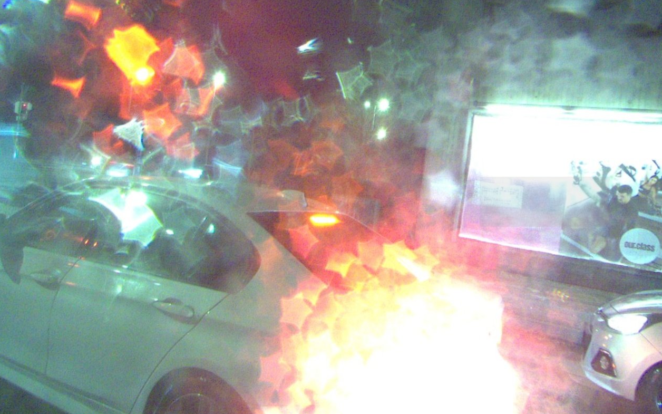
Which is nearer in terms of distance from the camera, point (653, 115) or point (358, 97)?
point (653, 115)

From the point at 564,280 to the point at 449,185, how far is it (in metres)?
2.82

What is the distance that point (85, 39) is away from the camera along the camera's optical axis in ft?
219

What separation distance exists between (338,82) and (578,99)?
90.6 feet

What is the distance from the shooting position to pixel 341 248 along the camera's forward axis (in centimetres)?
313

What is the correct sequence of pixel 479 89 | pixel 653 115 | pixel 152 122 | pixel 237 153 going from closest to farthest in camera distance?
pixel 653 115, pixel 479 89, pixel 152 122, pixel 237 153

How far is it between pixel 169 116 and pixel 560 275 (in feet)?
30.2

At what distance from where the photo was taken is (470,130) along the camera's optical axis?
35.5 ft

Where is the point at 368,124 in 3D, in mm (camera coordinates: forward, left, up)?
(37926, -2716, 5819)

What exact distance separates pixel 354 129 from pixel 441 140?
26603 mm

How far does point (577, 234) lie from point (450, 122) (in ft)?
10.8

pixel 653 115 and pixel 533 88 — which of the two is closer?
pixel 653 115

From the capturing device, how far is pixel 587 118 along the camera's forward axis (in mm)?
9903

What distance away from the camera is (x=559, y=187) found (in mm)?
10113

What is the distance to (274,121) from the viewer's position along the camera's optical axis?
2950cm

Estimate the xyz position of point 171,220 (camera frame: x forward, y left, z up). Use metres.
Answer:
(2.66, 0.82, -0.07)

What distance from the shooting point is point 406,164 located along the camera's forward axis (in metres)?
16.2

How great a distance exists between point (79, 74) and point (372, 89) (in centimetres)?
2279

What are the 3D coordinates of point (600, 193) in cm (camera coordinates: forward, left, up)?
(980, -496, 24)

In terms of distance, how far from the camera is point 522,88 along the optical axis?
34.6 ft

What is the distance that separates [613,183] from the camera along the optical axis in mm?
9710

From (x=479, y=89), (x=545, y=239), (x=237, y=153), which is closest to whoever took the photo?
(x=545, y=239)
